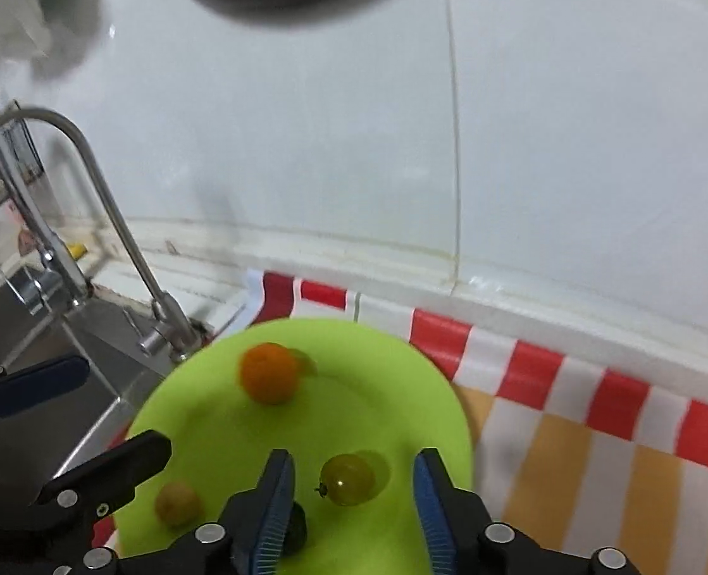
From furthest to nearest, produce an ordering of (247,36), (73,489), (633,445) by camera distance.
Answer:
(247,36), (633,445), (73,489)

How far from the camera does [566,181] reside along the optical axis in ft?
0.597

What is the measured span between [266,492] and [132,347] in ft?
1.106

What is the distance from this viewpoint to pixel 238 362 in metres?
0.242

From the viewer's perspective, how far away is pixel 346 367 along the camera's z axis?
0.254 m

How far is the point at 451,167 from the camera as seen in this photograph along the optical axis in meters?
0.214

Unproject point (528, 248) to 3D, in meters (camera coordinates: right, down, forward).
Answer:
(0.104, -0.026, 0.219)

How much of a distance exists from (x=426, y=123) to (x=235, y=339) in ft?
0.642

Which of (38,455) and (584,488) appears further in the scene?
(38,455)

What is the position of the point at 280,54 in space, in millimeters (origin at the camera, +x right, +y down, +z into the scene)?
(-45, -152, 215)

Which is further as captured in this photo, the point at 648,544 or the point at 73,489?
the point at 648,544

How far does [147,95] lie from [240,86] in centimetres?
11.7

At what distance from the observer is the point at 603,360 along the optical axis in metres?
0.210

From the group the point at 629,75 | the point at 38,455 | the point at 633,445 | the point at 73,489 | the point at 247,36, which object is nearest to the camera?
the point at 73,489

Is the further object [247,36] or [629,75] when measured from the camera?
[247,36]

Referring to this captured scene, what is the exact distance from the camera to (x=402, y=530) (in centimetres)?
16.1

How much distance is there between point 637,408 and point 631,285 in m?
0.080

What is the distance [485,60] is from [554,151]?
5.8cm

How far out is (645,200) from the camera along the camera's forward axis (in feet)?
0.525

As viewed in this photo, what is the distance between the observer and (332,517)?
17.9 centimetres

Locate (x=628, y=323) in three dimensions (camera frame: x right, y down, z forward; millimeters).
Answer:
(172, 15, 201)

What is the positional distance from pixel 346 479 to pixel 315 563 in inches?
1.89

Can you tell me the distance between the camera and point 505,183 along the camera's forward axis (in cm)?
20.3
